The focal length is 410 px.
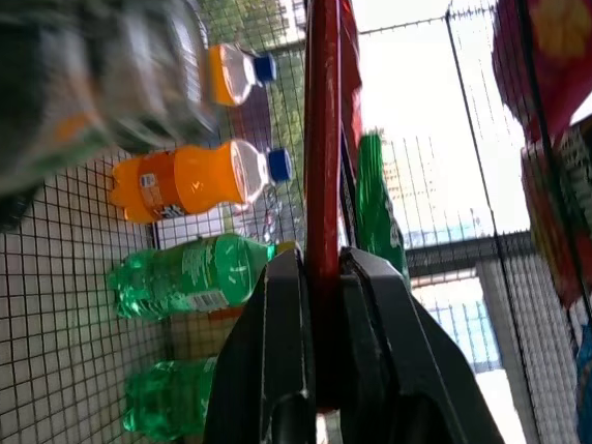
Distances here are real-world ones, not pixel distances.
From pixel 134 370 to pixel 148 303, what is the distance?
68 millimetres

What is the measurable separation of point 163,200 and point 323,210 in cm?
32.8

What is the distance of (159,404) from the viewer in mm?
357

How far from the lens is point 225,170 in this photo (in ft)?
1.222

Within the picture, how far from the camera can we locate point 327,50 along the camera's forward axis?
0.285 feet

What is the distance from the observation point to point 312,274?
0.257 feet

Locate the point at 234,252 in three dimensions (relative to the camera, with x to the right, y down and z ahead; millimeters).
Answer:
(-55, 27, 363)

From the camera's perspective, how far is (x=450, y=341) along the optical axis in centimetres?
6.7

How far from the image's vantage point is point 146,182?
378 mm

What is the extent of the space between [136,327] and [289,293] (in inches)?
14.26

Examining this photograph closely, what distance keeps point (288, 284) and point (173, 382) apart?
348 mm

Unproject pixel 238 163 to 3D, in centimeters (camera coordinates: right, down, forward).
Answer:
(-5.4, -5.5, 38.2)

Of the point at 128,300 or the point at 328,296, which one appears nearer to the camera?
the point at 328,296

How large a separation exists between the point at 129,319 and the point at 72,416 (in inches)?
4.11

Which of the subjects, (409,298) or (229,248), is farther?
(229,248)

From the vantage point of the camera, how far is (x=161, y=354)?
1.401 feet

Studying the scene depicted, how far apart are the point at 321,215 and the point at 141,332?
371 mm

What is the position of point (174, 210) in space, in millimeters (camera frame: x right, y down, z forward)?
(-116, -11, 387)

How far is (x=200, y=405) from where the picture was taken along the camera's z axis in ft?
1.158

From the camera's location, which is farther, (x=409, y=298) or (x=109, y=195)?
(x=109, y=195)

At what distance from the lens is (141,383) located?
374mm
